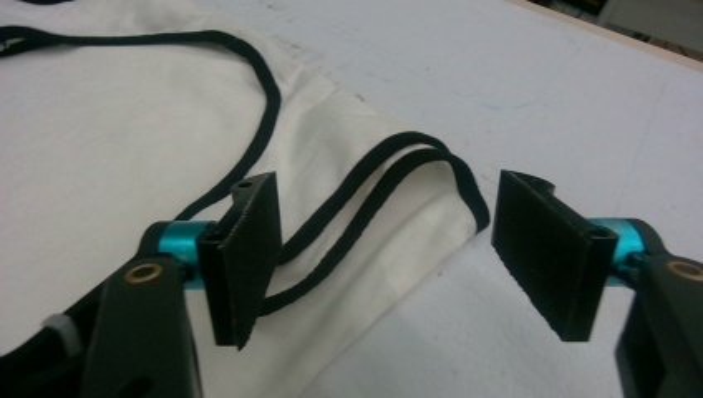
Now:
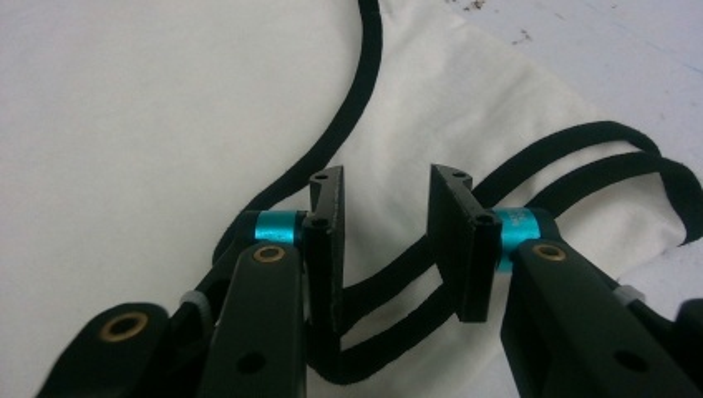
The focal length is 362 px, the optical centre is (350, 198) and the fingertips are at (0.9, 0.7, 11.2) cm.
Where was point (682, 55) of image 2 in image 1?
[479, 97]
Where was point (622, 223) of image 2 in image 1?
[442, 215]
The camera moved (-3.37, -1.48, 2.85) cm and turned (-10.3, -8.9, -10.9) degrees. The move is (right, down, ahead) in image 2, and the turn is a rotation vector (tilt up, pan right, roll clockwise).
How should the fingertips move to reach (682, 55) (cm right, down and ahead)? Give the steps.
In image 1: (479, 97)
Lens distortion: small
Without the rotation = (479, 97) rotated by (10.3, 8.9, 10.9) degrees = (585, 48)
Parallax in x = 585 − 682 = -97 px
Pixels from centre = 585 − 350 = 235 px
Depth = (focal length × move right − pixels from centre × move ahead) ÷ parallax = (362 × (-3.37) − 235 × 2.85) ÷ (-97) = (-1219.94 − 669.75) ÷ (-97) = -1889.69 ÷ (-97) = 19.5 cm
Right of the camera ≈ 18.0 cm
Down from the camera ≈ -7.8 cm
Offset = (right, down, depth) − fingertips = (18.0, -7.8, 19.5) − (0.9, 0.7, 11.2) = (17.1, -8.5, 8.3) cm
Is that point where the fingertips would close? no
